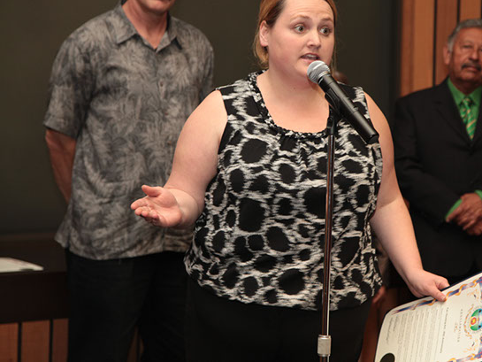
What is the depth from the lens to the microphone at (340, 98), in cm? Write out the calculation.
Edges: (311, 63), (374, 143)
Real size across the view ~ 20.9 cm
Size in pixels = sqrt((374 - 311)**2 + (143 - 63)**2) = 102 px
Focal length ~ 1310 px
Distance = focal length * real size / size in pixels = 1310 * 20.9 / 102 = 268.4 cm
